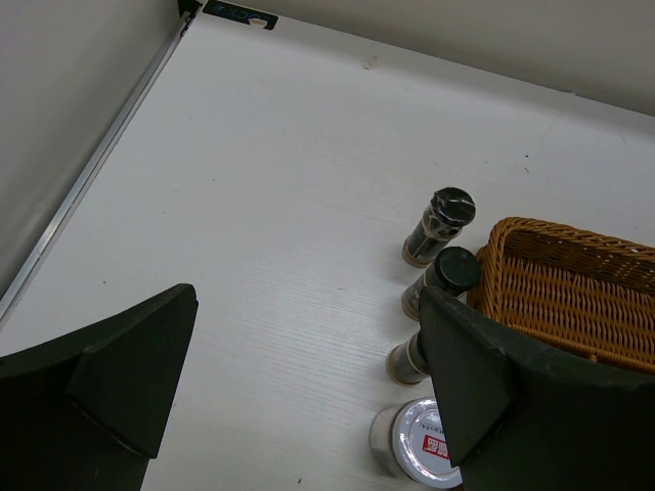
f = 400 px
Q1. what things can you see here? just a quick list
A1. three small dark-lidded bottles, a silver-lidded container, a wicker basket, black gripper fingers

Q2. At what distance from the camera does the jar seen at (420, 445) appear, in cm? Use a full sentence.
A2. The distance between the lens and the jar seen at (420, 445) is 28.3cm.

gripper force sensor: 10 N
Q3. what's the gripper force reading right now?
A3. it's 10 N

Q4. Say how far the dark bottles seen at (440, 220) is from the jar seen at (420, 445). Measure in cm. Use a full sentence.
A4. A straight line from the dark bottles seen at (440, 220) to the jar seen at (420, 445) would be 18.9cm long.

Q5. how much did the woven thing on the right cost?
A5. i can't tell its price from a photo.

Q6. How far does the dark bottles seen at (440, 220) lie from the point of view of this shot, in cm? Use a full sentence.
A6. The dark bottles seen at (440, 220) appear at a camera distance of 36.6cm.

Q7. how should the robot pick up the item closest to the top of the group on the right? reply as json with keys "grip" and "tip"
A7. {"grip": "gently around the sides of the body", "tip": "keep it upright and avoid bumping the one beside it"}

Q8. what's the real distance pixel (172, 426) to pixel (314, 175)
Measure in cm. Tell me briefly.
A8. The real-world distance between pixel (172, 426) and pixel (314, 175) is approximately 30.8cm.

